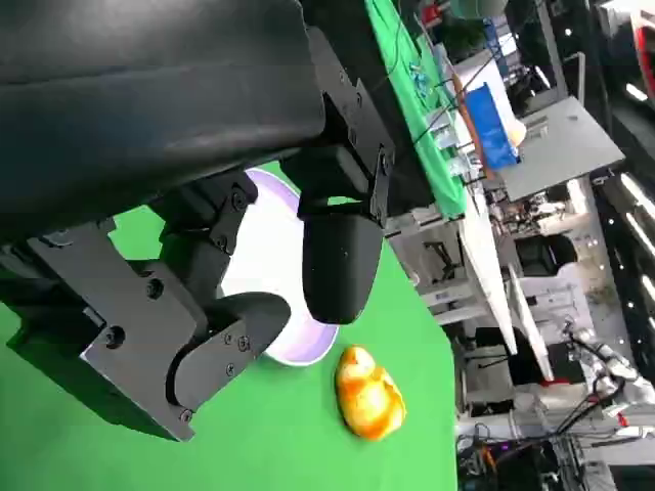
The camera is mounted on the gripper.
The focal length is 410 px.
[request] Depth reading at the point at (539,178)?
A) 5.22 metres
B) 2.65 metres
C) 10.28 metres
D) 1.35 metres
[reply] D) 1.35 metres
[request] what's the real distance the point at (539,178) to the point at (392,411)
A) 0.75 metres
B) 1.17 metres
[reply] B) 1.17 metres
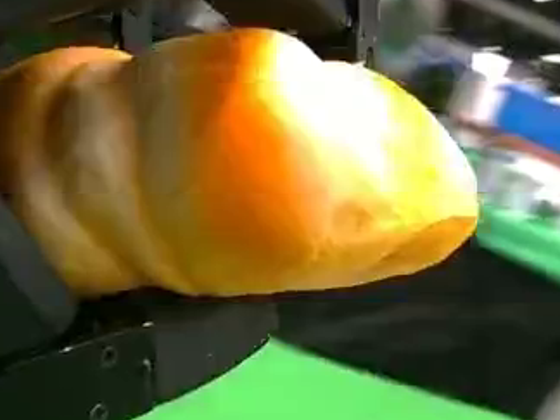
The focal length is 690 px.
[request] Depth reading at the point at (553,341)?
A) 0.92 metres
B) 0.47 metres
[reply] A) 0.92 metres
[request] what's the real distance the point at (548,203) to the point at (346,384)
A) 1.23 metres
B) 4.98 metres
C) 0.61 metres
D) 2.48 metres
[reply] C) 0.61 metres
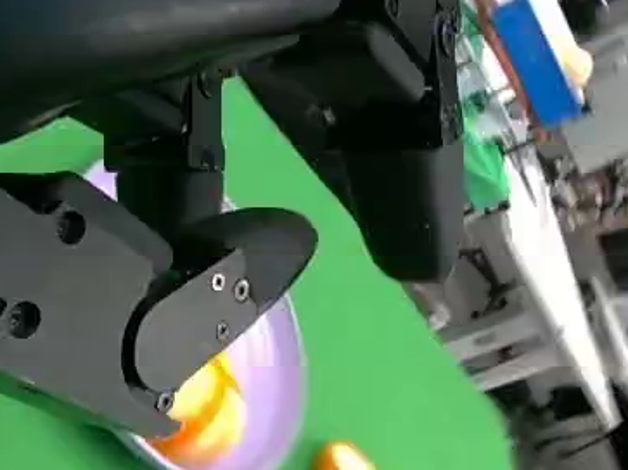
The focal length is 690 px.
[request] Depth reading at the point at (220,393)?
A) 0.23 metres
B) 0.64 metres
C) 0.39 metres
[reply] C) 0.39 metres
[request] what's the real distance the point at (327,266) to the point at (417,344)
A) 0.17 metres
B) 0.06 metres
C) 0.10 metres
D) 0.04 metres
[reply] A) 0.17 metres
